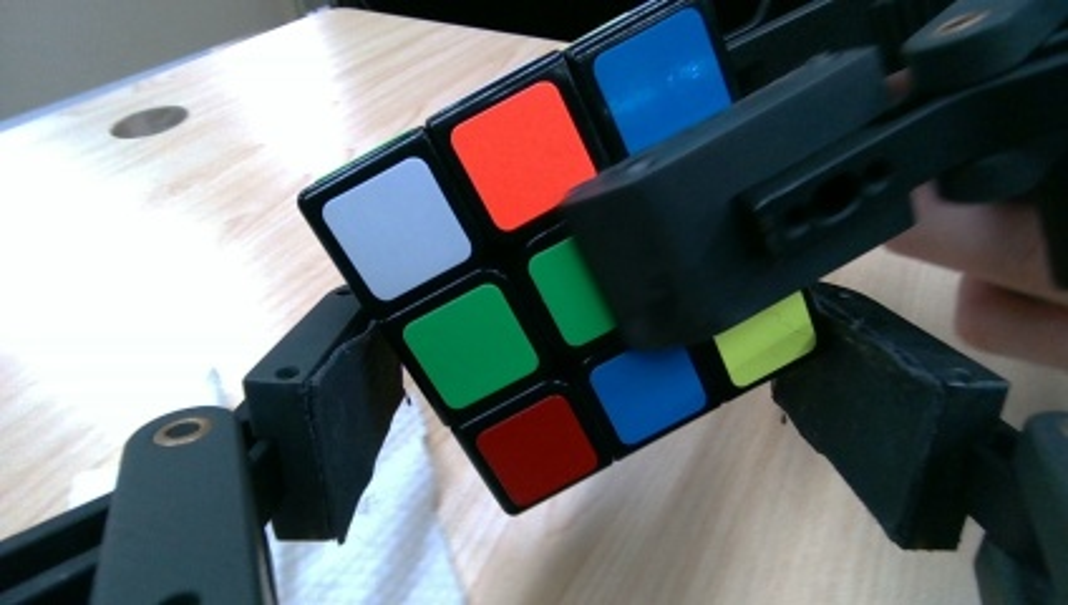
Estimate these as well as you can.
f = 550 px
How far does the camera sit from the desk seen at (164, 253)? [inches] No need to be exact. 10 in
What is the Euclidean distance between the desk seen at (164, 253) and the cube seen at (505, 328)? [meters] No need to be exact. 0.26 m
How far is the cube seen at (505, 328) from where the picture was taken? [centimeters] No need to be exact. 8 cm
